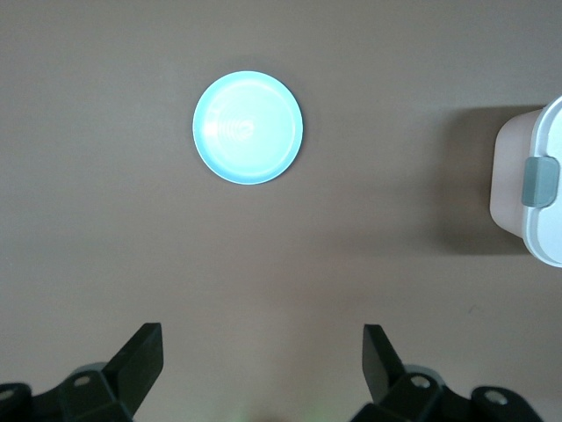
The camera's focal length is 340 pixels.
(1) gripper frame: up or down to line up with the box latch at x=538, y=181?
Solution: Up.
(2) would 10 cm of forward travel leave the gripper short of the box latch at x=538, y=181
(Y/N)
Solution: Y.
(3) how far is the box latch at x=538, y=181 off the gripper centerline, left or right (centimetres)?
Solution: 33.9 cm right.
